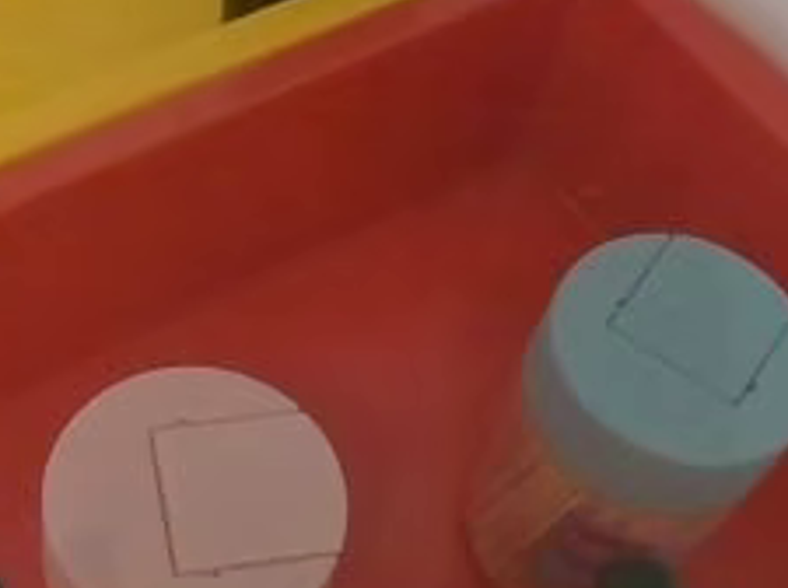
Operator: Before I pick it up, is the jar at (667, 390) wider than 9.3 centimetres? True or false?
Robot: false
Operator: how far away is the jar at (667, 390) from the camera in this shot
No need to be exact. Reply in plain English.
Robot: The distance between the lens and the jar at (667, 390) is 24 centimetres.
